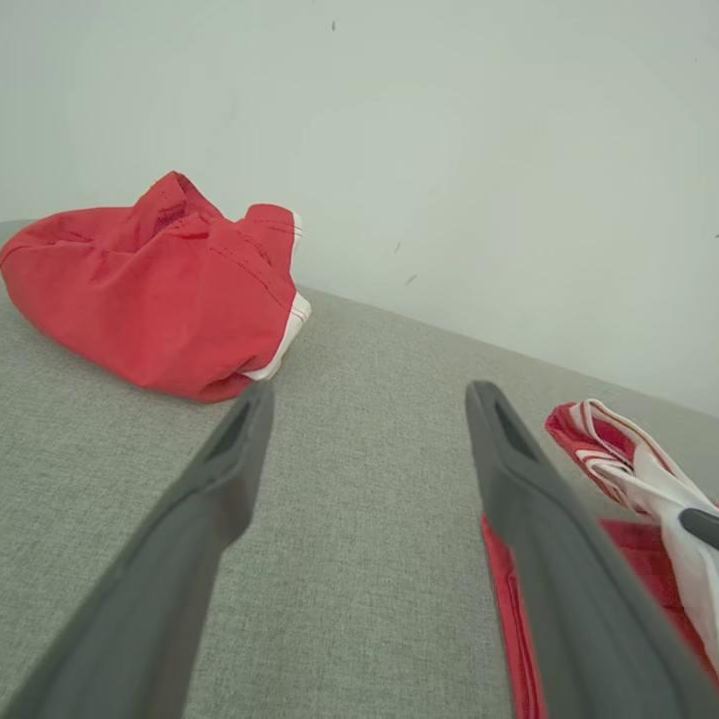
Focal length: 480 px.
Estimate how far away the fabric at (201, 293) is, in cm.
27.4
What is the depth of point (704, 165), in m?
0.583
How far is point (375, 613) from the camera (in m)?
0.218
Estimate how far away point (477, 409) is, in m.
0.098
